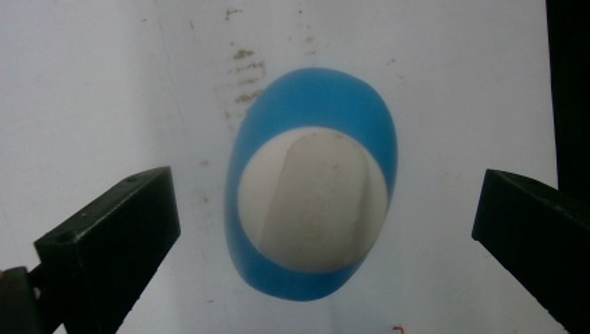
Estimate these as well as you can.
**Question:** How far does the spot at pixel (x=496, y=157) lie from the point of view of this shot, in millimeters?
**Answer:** 246 mm

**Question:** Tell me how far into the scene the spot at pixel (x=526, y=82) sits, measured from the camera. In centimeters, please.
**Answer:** 23.8 cm

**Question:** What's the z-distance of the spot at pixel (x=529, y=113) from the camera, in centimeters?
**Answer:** 24.1 cm

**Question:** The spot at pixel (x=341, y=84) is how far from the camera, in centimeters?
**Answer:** 24.1 cm

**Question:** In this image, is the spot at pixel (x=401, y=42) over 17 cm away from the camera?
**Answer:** Yep

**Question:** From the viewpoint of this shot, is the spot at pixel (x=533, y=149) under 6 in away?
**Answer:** Nope

